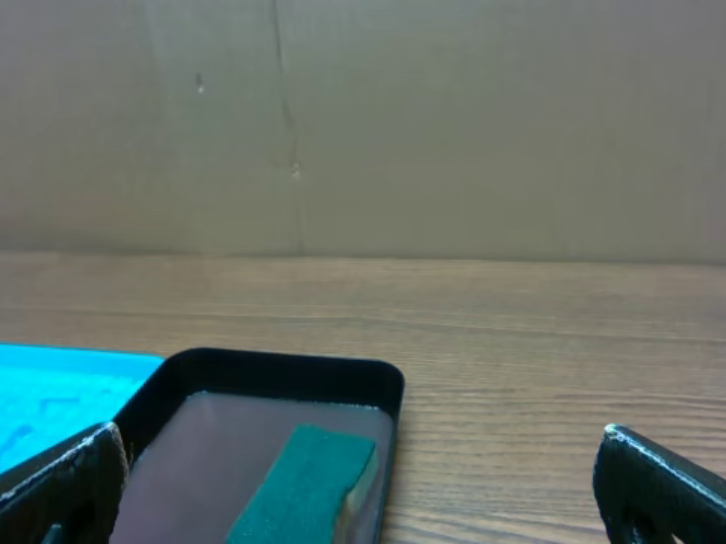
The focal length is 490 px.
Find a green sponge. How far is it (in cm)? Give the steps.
Pixel: (306, 503)
Edges: (267, 474), (350, 519)
Apparent size = sqrt((350 - 267)^2 + (519 - 474)^2) = 94 px
Physical size ≈ 5.4 cm
Depth = focal length * physical size / apparent size = 490 * 5.4 / 94 = 28.1 cm
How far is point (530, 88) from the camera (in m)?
0.52
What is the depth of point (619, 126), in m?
0.53
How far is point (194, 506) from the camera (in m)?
0.30
